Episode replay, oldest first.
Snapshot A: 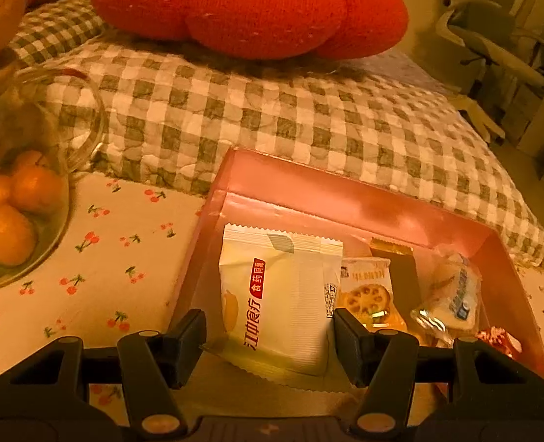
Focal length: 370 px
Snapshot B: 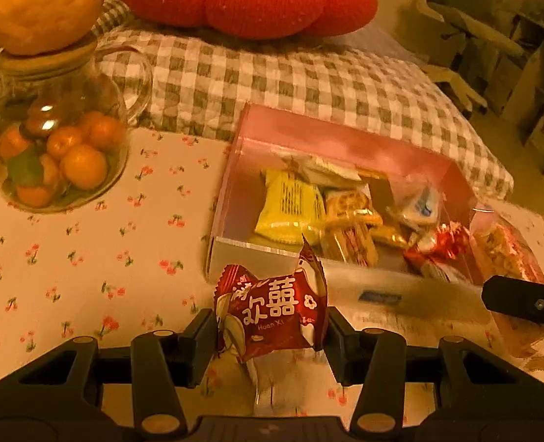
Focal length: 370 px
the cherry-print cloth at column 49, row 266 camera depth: 23 cm
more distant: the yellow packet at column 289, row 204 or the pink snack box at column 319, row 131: the pink snack box
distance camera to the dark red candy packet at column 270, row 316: 13 cm
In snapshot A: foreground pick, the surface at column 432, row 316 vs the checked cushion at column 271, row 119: the surface at column 432, row 316
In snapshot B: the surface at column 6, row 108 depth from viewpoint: 22 cm
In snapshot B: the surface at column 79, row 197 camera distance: 28 cm
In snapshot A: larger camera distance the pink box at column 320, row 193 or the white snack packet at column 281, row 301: the pink box
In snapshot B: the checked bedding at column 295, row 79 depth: 39 cm
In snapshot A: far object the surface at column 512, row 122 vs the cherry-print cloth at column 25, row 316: the surface at column 512, row 122
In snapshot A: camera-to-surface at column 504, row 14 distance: 142 cm
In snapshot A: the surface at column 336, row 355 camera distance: 14 cm
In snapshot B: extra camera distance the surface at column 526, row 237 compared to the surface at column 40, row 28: 23 cm
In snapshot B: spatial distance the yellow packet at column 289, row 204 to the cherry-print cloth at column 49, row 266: 20 cm
